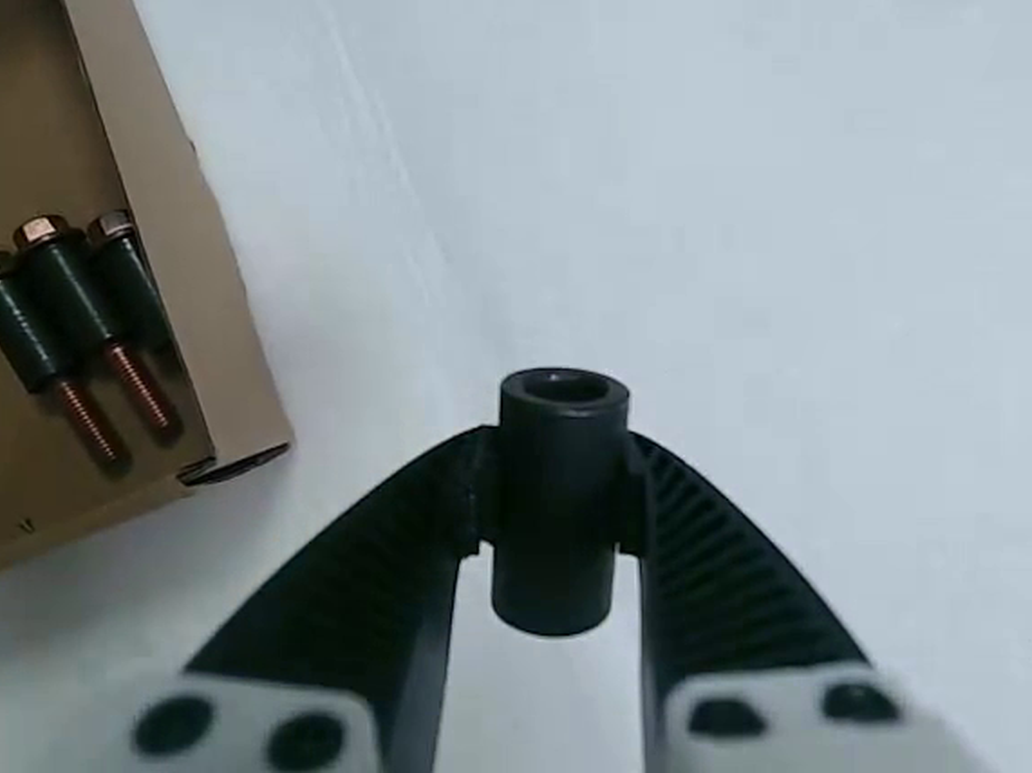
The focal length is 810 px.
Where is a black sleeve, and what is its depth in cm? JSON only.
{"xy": [559, 410], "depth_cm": 12.4}
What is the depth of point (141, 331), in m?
0.25
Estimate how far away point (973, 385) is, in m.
0.25
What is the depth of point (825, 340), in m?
0.25
